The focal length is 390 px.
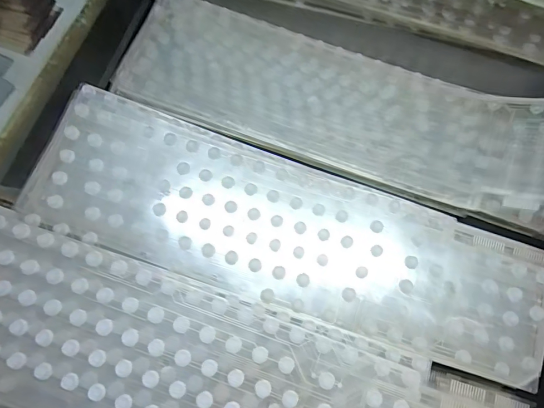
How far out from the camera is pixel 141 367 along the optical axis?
262mm

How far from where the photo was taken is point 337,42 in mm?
447

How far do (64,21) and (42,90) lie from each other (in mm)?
80

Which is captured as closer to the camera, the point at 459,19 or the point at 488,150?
the point at 488,150

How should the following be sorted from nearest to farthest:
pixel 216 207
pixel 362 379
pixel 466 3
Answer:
pixel 362 379
pixel 216 207
pixel 466 3

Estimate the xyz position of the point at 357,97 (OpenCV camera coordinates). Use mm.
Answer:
(78, -97, 357)

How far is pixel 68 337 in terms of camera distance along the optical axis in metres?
0.270

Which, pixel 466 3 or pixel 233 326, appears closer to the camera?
pixel 233 326

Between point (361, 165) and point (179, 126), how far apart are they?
0.521ft

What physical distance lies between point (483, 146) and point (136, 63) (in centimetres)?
31.8

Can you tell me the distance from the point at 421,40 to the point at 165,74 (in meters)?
0.261

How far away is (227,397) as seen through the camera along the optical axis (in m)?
0.257

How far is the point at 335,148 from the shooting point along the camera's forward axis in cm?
34.0

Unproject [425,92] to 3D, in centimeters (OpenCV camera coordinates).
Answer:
(14.1, -10.2, 35.6)

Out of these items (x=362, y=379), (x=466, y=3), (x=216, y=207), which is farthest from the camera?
(x=466, y=3)

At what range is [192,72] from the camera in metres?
0.367

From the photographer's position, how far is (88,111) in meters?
0.339

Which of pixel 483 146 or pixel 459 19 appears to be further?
pixel 459 19

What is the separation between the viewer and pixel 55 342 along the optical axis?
268mm

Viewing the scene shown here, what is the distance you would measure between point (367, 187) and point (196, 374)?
0.194 m

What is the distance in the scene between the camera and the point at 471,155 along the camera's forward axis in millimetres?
332

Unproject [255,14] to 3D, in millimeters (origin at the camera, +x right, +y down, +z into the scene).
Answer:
(-16, -205, 439)

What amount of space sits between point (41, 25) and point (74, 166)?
0.178m
